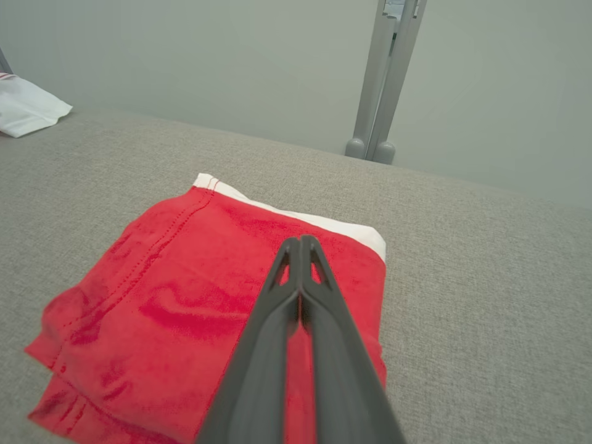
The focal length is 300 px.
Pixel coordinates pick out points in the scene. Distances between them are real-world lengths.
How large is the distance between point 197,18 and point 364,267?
595 millimetres

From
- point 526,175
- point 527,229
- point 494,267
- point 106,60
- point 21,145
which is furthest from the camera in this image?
point 106,60

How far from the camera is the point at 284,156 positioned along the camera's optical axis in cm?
33.9

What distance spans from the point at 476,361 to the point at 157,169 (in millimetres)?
298

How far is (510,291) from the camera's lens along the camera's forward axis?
21.4cm

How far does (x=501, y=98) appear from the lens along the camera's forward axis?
505 mm

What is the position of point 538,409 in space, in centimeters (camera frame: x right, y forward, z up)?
(12.9, 15.9, -10.0)

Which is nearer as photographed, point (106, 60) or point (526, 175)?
point (526, 175)

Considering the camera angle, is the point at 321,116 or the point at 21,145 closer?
the point at 21,145

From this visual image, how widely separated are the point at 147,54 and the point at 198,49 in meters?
0.13

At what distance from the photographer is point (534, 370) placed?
0.572 feet

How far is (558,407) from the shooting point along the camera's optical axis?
0.16m

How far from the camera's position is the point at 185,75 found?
0.63 meters

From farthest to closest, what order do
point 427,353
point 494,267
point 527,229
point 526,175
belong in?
point 526,175 → point 527,229 → point 494,267 → point 427,353

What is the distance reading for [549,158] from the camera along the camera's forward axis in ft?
1.77

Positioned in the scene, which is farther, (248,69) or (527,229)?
(248,69)

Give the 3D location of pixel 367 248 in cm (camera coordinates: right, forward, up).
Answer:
(4.4, 19.1, -1.7)

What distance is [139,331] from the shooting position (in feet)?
0.43

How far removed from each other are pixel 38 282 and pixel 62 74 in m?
0.78

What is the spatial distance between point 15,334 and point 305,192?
0.748ft

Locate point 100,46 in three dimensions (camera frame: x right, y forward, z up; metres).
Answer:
(-0.433, 0.642, 0.388)

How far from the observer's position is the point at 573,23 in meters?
0.41

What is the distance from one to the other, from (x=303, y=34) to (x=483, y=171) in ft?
1.40
